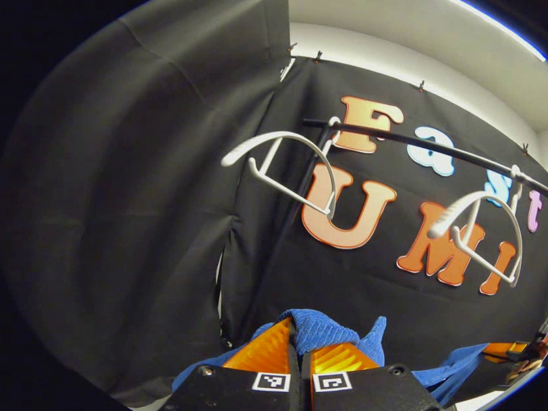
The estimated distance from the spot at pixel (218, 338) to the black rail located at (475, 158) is 114.2cm.
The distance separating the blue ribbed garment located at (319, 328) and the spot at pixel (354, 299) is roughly 73.9cm.
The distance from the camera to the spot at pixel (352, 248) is 70.0cm.
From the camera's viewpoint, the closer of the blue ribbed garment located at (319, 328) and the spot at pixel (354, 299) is the blue ribbed garment located at (319, 328).
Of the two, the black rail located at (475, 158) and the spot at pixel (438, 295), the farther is the spot at pixel (438, 295).
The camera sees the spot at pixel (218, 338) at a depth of 77.1cm.
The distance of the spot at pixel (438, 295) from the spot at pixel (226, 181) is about 100.5cm.
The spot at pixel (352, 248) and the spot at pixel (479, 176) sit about 67.7cm from each other.
